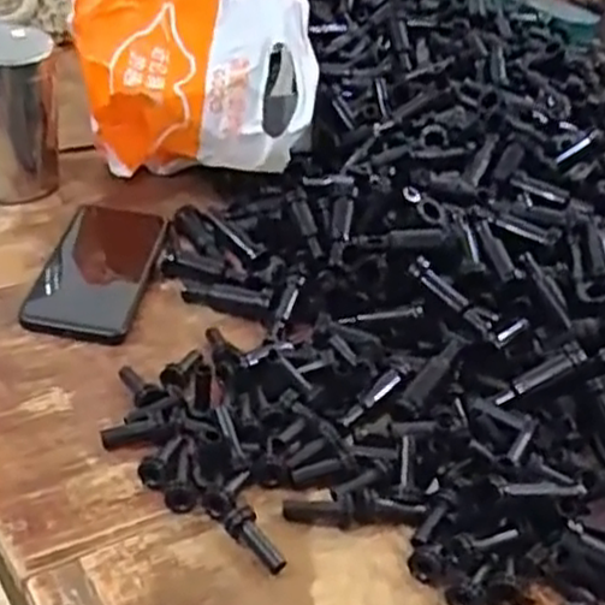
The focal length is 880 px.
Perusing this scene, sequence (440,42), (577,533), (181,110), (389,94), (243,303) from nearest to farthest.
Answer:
(577,533)
(243,303)
(181,110)
(389,94)
(440,42)

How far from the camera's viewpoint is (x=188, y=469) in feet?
1.590

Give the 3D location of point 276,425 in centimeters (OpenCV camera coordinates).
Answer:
(-1.6, 7.3, 51.7)

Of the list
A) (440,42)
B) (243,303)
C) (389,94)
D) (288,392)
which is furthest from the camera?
(440,42)

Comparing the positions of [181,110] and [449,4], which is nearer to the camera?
[181,110]

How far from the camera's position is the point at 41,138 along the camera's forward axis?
0.722 metres

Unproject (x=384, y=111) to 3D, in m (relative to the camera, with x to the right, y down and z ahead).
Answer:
(0.069, -0.166, 0.793)

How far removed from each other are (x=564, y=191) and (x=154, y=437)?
0.387 metres

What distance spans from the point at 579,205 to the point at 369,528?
32.9cm

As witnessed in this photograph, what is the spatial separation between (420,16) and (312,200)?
0.386 meters

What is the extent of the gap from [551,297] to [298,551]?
26.6cm

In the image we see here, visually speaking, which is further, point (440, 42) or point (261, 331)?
point (440, 42)

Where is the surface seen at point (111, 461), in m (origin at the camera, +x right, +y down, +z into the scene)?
(-0.109, 0.091, 0.489)

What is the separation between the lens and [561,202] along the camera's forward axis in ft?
2.273

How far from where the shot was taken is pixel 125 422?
50.4 cm

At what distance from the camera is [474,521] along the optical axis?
48.2 centimetres

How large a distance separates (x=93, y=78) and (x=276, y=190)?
0.170 metres

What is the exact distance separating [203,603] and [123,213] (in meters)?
0.378

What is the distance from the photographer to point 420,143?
749 millimetres

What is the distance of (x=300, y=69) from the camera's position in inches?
28.07

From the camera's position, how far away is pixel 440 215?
647mm

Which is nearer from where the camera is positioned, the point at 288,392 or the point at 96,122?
the point at 288,392

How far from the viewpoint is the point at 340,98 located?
2.734 ft
